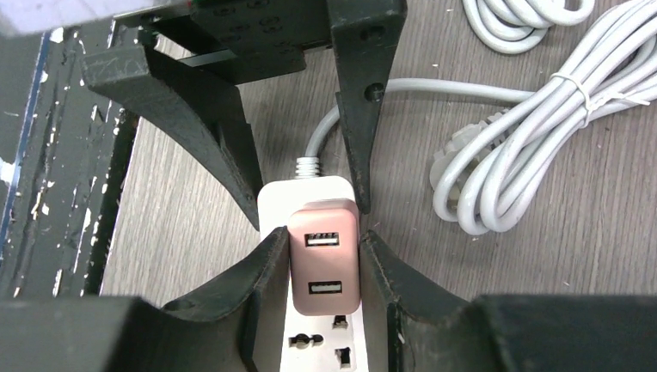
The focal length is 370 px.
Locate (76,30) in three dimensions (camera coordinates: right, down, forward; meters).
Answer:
(-0.162, -0.100, 0.239)

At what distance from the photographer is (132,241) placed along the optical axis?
228 millimetres

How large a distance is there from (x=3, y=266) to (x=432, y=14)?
30.7 centimetres

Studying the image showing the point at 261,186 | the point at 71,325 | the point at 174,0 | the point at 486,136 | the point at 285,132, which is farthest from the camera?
the point at 285,132

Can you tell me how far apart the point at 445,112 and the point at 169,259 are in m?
0.187

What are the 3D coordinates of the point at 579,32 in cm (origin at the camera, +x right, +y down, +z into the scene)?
(14.5, -8.9, 21.4)

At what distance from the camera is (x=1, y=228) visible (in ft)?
0.758

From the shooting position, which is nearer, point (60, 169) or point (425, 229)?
point (425, 229)

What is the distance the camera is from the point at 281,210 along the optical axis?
0.603 feet

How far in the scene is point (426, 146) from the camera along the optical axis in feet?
0.710

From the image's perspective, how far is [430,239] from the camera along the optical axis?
213 mm

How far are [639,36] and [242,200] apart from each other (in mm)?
210

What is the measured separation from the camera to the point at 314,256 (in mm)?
136

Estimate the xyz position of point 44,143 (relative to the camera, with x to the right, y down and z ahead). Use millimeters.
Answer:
(-181, -27, 236)

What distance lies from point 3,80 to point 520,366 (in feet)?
1.043

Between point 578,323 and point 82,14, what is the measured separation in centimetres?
8.1

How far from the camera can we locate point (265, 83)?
227 millimetres

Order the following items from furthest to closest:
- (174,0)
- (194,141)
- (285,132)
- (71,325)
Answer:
(285,132), (194,141), (174,0), (71,325)

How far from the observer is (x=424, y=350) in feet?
0.164

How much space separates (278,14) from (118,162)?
0.171 metres

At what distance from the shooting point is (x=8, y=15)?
0.061m

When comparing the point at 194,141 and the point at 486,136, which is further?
the point at 486,136

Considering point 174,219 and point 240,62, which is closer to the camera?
point 240,62
